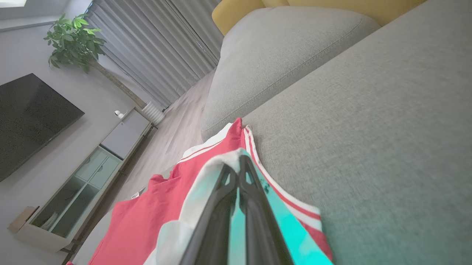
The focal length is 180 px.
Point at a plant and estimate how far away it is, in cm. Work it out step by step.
Pixel: (74, 41)
Endpoints: (46, 36), (101, 46)
Apparent size = √((101 - 46)² + (46 - 36)²) = 56 px
True size ≈ 71.0 cm
Depth = focal length × true size / apparent size = 180 × 71.0 / 56 = 228.2 cm
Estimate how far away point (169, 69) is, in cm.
339.0
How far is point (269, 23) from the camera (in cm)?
82.2
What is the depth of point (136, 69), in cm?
337.6
